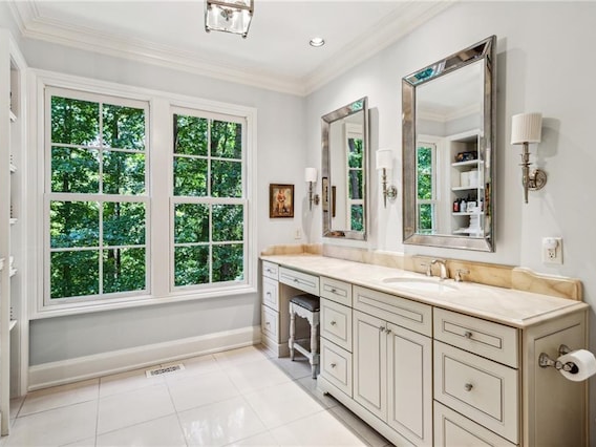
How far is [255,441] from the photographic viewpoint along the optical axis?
1.97m

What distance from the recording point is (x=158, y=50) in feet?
9.57

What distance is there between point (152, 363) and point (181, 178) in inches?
65.1

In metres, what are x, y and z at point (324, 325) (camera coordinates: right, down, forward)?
(0.19, 0.73, 2.45)

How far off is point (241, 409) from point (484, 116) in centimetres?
238

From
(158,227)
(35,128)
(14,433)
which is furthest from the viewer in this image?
(158,227)

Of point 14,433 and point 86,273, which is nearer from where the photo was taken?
point 14,433

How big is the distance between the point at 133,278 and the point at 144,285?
0.11 metres

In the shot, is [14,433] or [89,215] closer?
[14,433]

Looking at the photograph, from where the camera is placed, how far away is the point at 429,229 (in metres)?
2.35

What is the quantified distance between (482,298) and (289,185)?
2335 millimetres

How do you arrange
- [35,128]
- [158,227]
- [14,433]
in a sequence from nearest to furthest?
[14,433] < [35,128] < [158,227]

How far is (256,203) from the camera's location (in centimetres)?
344

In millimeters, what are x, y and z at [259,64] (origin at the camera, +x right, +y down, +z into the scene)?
(-365, -1512, 3252)

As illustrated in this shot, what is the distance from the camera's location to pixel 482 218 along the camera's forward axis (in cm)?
201

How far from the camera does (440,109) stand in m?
2.26

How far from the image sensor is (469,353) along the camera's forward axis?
1.48m

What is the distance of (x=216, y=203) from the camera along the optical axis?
130 inches

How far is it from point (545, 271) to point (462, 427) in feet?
2.87

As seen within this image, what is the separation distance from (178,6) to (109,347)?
8.76 feet

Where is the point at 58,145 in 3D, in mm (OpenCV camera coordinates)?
(-1876, -612, 2660)

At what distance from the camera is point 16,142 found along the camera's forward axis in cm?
237
